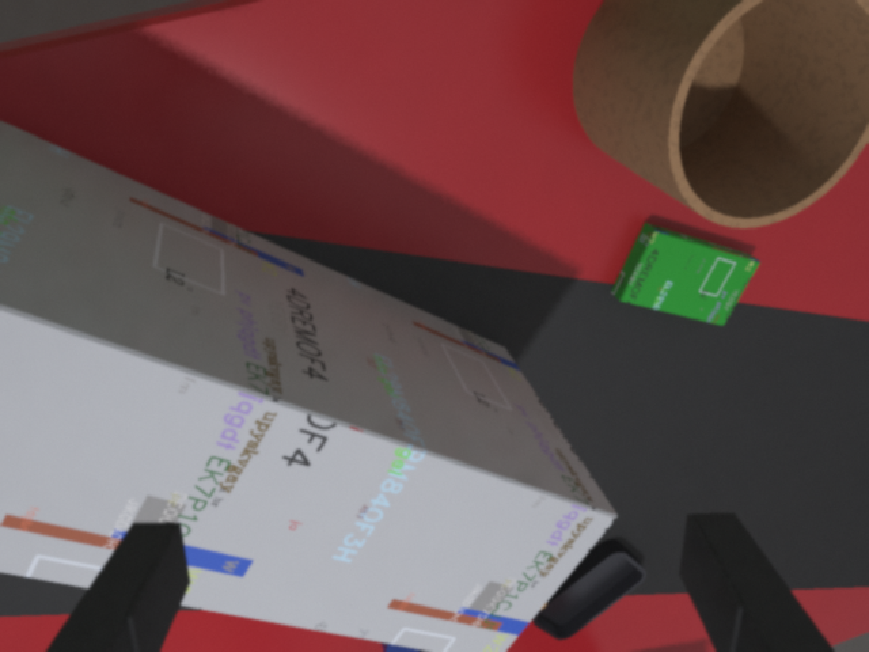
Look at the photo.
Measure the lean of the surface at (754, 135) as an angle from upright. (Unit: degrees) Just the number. 1
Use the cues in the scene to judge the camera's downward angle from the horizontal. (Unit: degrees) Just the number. 57
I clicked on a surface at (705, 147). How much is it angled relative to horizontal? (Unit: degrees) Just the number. 89
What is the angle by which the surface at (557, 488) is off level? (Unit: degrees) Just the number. 89
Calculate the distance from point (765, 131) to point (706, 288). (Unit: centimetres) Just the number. 7.9
